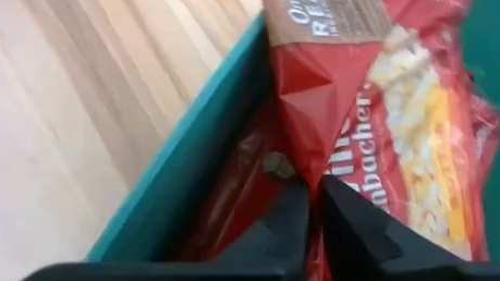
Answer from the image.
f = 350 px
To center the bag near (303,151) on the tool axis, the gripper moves 0.5 centimeters to the left and 1.4 centimeters up.
